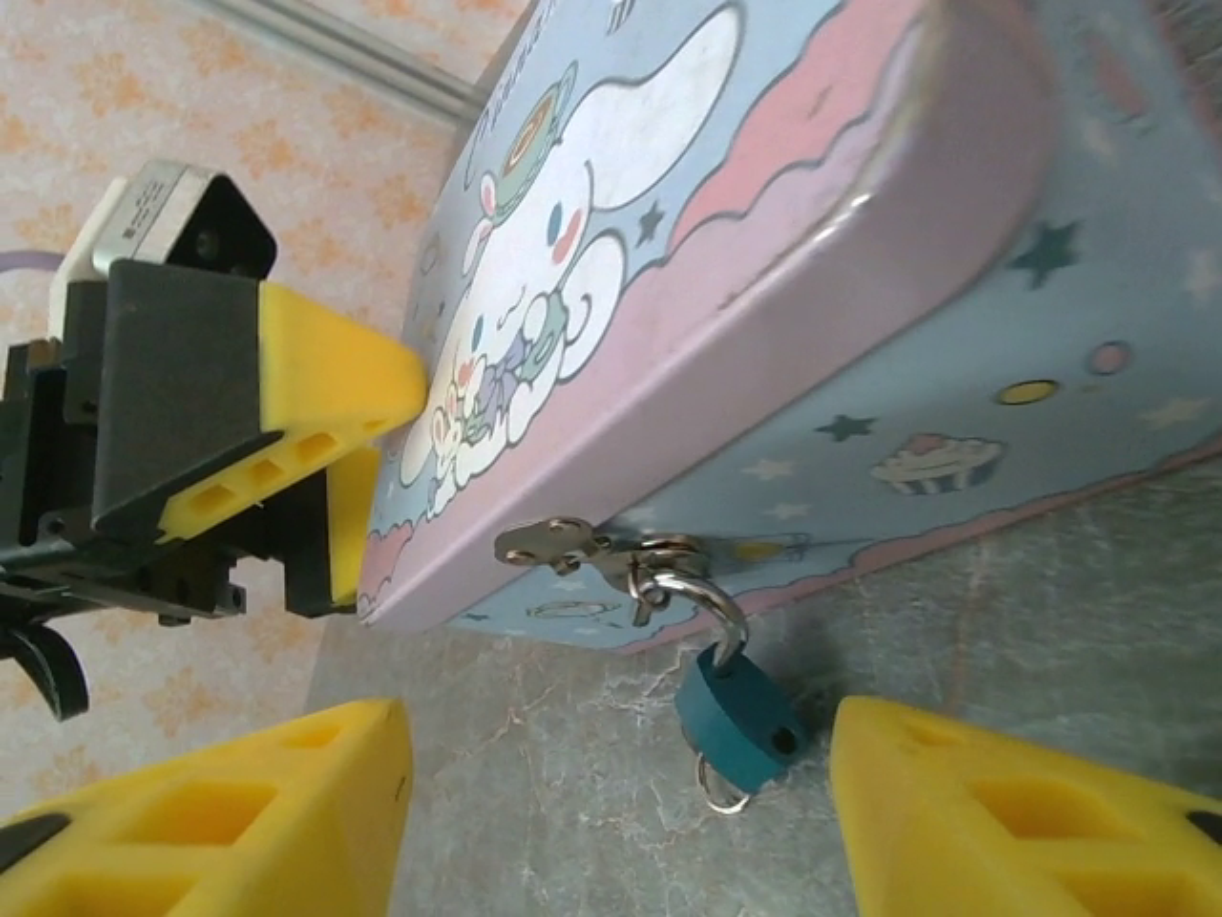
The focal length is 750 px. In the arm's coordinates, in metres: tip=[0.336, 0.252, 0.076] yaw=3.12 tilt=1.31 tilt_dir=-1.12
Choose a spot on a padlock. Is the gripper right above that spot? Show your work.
Padlock: at (737, 715)
Going straight down, the gripper lands at: (944, 776)
Offset right in the picture ~ -0.024 m
Offset up in the picture ~ 0.011 m
Picture right, in the arm's axes = (cos(yaw), sin(yaw)) = (cos(3.12), sin(3.12)) = (-1.000, 0.022)
Picture up, in the arm's axes = (-sin(yaw), cos(yaw)) = (-0.022, -1.000)
Move = offset right * picture right + offset up * picture up = -0.024 * (-1.000, 0.022) + 0.011 * (-0.022, -1.000) = (0.024, -0.012) m
Target = tip + move = (0.336, 0.252) + (0.024, -0.012) = (0.360, 0.240) m
Length of the move = sqrt(0.024**2 + (-0.012)**2) = 0.027 m
Lined up (within 0.02 m)? 0.027 >= 0.02, so no
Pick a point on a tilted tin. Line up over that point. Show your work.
Tilted tin: at (764, 249)
Going straight down, the gripper lands at: (944, 776)
Offset right in the picture ~ 0.050 m (measured in the arm's xy plane; from this camera angle, the point appears left of the landing spot)
Offset up in the picture ~ 0.031 m
Picture right, in the arm's axes = (cos(yaw), sin(yaw)) = (cos(3.12), sin(3.12)) = (-1.000, 0.022)
Picture up, in the arm's axes = (-sin(yaw), cos(yaw)) = (-0.022, -1.000)
Move = offset right * picture right + offset up * picture up = 0.050 * (-1.000, 0.022) + 0.031 * (-0.022, -1.000) = (-0.051, -0.030) m
Target = tip + move = (0.336, 0.252) + (-0.051, -0.030) = (0.285, 0.222) m
Length of the move = sqrt((-0.051)**2 + (-0.030)**2) = 0.059 m
Lined up before the move (within 0.02 m)? 0.059 >= 0.02, so no
